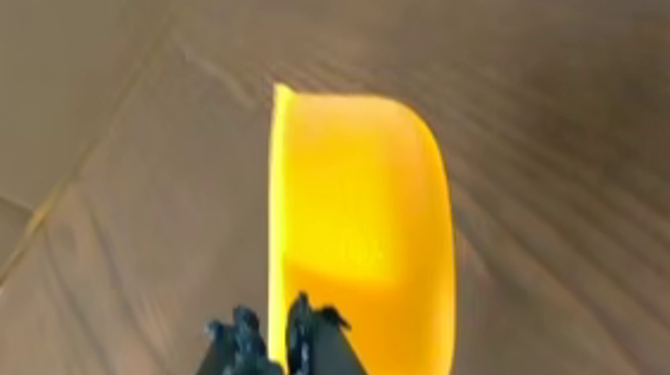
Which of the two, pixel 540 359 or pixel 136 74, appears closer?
pixel 540 359

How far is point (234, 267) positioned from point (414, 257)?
0.430 metres

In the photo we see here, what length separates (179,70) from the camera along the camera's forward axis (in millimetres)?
764

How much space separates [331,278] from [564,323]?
0.814ft

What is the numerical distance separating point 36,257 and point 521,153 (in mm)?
611

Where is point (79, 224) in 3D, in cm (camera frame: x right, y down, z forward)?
(-26.4, 3.8, 78.1)

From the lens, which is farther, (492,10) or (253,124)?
(253,124)

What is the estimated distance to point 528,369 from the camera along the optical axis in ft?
1.112

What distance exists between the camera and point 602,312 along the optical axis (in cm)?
32.7

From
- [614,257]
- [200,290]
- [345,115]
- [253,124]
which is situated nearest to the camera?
[345,115]

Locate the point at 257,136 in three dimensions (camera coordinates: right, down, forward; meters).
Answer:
(-0.060, -0.040, 0.589)

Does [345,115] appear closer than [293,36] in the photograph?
Yes

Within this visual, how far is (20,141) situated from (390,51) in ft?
1.637

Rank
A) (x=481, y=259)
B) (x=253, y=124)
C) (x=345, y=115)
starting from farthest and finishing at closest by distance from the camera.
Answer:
(x=253, y=124), (x=481, y=259), (x=345, y=115)

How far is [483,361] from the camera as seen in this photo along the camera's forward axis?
357 millimetres

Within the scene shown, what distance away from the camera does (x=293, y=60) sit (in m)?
0.602

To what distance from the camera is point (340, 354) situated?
0.086 m

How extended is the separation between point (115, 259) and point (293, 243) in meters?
0.601

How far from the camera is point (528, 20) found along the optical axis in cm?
42.9

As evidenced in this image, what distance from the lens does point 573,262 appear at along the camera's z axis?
0.345 m

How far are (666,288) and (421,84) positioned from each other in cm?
20.4

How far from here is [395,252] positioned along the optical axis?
4.55 inches

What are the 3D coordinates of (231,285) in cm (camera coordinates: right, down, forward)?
(-7.1, 6.6, 52.9)
